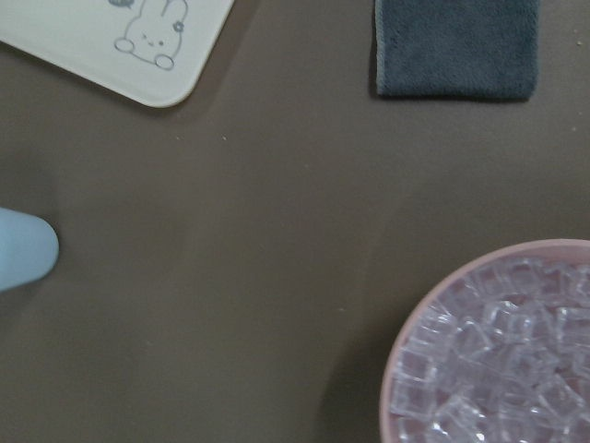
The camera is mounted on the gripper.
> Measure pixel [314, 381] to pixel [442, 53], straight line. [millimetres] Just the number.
280
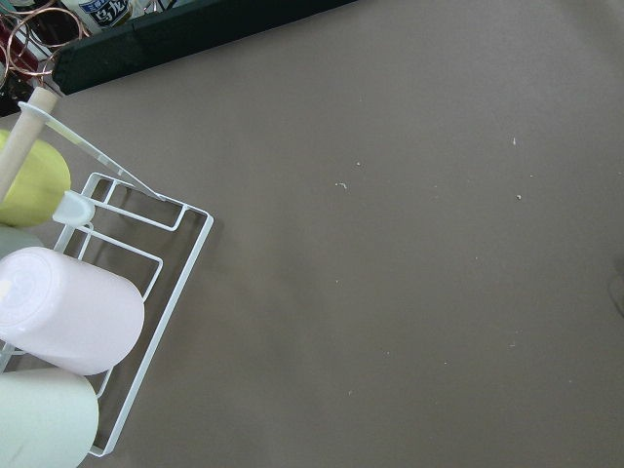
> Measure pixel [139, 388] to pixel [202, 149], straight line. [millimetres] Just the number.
233
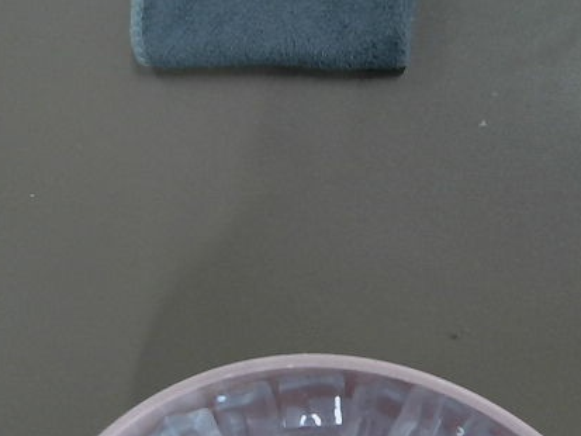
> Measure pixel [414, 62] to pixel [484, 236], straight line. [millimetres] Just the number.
81
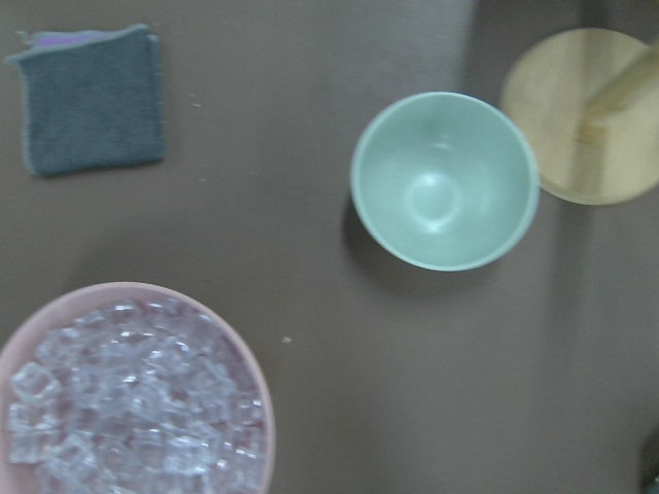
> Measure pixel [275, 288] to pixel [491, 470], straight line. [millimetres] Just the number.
230
